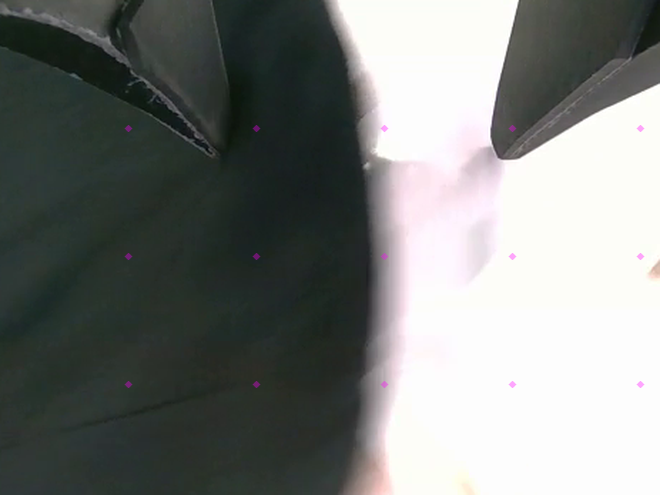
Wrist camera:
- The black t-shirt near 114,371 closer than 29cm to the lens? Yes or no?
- yes
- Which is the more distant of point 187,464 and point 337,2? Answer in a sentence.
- Between point 187,464 and point 337,2, the one lying at greater depth is point 337,2.
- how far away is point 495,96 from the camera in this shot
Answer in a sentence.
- The picture puts point 495,96 at a depth of 15.9cm.
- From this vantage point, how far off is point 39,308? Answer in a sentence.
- The distance between the lens and point 39,308 is 13.2cm.
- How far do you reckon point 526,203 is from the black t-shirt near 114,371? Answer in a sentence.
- The Euclidean distance from point 526,203 to the black t-shirt near 114,371 measures 11.1cm.
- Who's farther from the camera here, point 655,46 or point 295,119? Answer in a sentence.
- Between point 655,46 and point 295,119, the one lying at greater depth is point 295,119.
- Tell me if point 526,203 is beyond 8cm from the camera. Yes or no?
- yes
